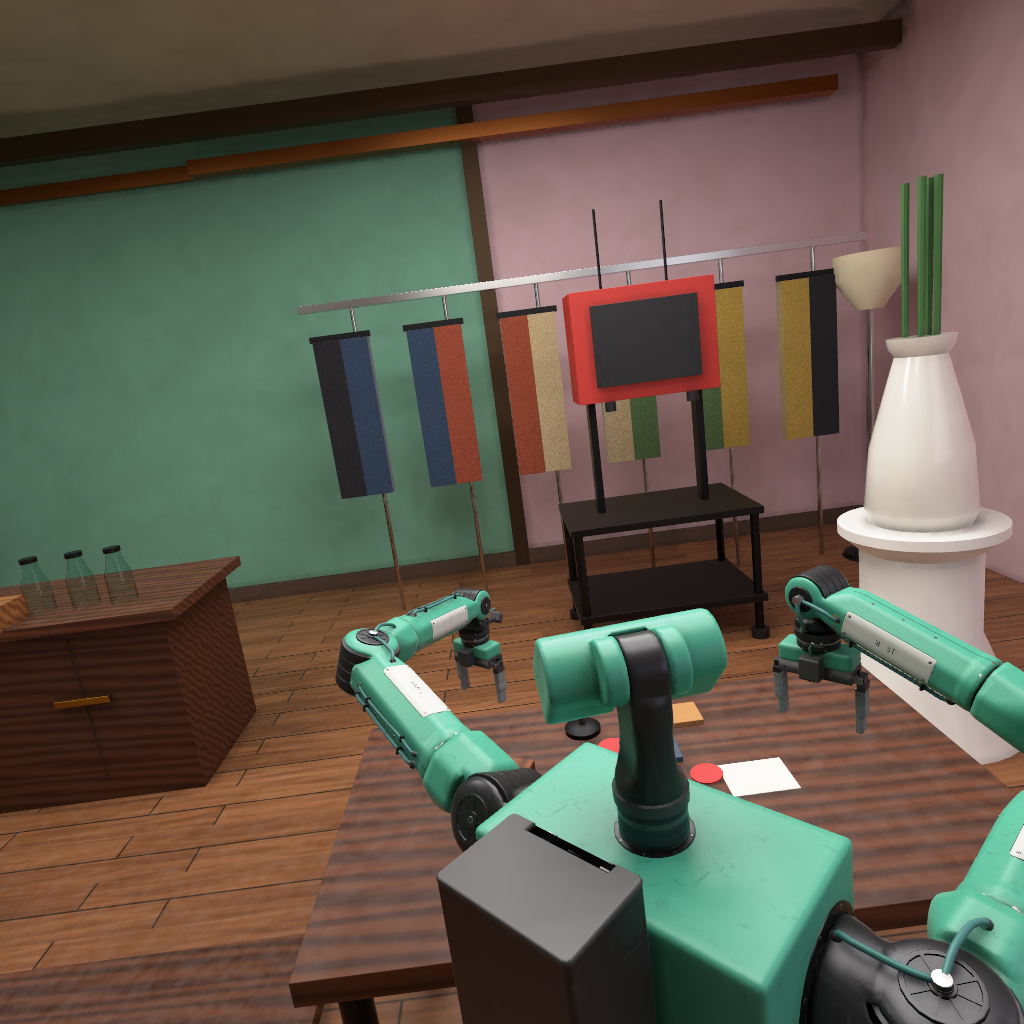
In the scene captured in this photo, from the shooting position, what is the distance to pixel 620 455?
15.354 ft

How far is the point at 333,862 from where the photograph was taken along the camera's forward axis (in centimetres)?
136.7

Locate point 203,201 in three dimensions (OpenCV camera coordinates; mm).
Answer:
(-2292, -2307, 5060)

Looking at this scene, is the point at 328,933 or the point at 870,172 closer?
the point at 328,933

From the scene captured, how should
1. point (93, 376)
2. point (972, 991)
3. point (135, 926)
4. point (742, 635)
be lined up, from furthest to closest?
1. point (93, 376)
2. point (742, 635)
3. point (135, 926)
4. point (972, 991)

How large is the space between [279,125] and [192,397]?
6.915 feet

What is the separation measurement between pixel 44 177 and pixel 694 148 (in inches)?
188.83

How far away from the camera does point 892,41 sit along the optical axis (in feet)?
14.780

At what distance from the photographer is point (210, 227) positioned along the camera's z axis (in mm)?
5101

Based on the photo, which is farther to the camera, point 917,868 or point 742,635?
point 742,635

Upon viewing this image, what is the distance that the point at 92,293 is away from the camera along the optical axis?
16.994 ft

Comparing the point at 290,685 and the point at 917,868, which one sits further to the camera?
the point at 290,685

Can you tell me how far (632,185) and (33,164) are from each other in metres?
4.404

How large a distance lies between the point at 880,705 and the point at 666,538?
4057 millimetres

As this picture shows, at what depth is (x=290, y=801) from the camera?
288.7 cm

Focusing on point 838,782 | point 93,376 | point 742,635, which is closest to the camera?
point 838,782

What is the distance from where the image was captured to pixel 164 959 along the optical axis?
2093mm

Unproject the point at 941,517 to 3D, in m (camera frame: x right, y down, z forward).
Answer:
(1.593, 0.020, 2.525)

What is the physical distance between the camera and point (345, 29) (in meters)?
3.872

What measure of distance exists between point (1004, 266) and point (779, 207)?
1770 mm

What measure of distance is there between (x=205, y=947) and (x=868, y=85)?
6341mm

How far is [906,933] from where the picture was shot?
190.8 cm

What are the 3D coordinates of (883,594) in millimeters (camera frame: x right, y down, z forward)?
(1472, 327, 2698)
